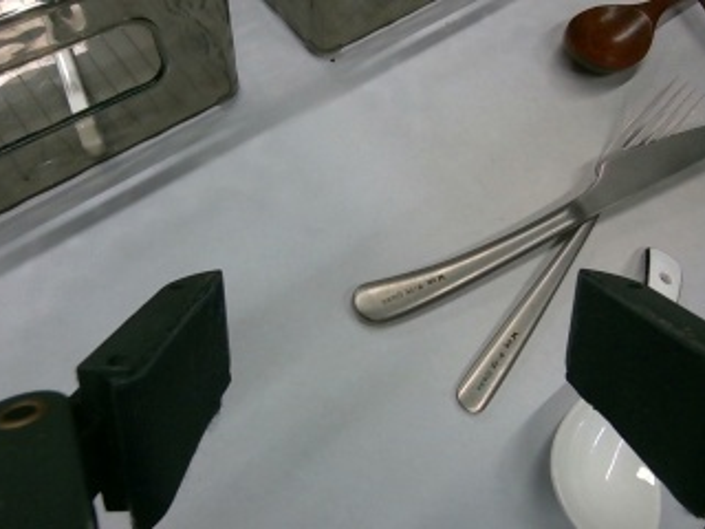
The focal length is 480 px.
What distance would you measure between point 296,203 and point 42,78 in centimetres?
12.9

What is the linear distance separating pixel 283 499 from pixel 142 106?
0.531 feet

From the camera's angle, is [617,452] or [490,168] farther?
[490,168]

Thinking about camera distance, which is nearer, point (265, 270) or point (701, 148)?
point (265, 270)

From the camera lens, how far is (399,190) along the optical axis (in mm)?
221

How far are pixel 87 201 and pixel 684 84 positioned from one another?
1.032ft

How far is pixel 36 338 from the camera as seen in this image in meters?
0.180

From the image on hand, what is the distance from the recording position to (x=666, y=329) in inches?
2.87

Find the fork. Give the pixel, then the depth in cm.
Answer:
(527, 325), 20.1 cm

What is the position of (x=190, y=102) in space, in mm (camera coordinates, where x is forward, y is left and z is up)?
(211, 71, 71)

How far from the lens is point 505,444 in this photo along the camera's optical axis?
18.4cm

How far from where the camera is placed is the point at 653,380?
76mm

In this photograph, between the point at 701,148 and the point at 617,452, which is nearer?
the point at 617,452

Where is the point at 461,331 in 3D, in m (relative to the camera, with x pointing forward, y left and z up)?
(0.199, -0.046, -0.028)

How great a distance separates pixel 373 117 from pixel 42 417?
201mm

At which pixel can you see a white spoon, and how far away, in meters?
(600, 486), 0.167 meters

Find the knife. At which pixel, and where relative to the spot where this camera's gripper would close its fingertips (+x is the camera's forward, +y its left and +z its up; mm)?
(510, 236), offset (102, -60, 20)

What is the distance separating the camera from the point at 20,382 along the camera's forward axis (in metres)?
0.173

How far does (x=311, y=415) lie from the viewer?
0.592ft

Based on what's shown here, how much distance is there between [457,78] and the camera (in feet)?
0.815
